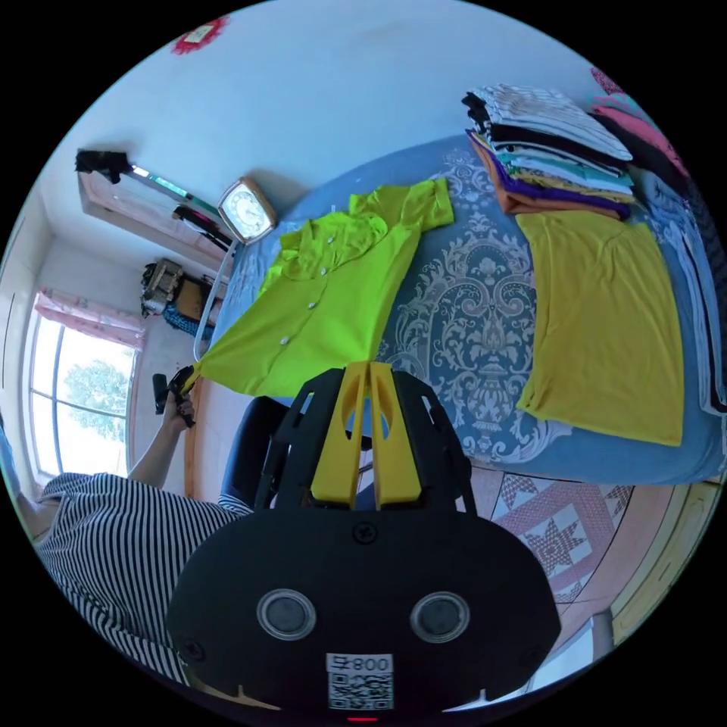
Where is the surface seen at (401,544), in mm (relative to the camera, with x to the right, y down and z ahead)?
(9, 44, 43)

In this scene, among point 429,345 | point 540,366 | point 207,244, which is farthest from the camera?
point 207,244

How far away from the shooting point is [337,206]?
1.00 m

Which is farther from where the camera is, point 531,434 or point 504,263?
point 504,263

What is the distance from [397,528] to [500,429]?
0.50 m

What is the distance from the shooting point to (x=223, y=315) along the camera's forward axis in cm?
157.6

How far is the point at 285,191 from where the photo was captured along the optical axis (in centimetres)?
125.7

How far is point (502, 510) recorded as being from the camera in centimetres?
98.6

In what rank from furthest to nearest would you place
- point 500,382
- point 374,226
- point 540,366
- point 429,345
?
point 374,226
point 429,345
point 500,382
point 540,366

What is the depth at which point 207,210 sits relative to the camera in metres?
1.40

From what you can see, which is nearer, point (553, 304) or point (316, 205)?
point (553, 304)

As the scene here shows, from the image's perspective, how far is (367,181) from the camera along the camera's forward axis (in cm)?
91.3

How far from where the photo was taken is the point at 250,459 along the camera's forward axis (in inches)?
31.67

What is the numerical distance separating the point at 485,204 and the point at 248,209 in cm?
181.4

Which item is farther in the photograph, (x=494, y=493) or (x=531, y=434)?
(x=494, y=493)

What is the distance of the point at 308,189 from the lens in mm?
1240

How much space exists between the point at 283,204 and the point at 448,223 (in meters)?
1.52

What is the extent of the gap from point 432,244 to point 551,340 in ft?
1.61

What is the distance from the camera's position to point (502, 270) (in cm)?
49.7

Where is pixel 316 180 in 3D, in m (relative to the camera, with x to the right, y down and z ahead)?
(-0.367, -1.377, 1.156)

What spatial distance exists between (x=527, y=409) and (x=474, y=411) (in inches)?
5.11

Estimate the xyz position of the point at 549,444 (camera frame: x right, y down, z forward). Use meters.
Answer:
(0.412, 0.164, 0.361)

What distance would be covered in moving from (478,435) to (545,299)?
1.191 feet
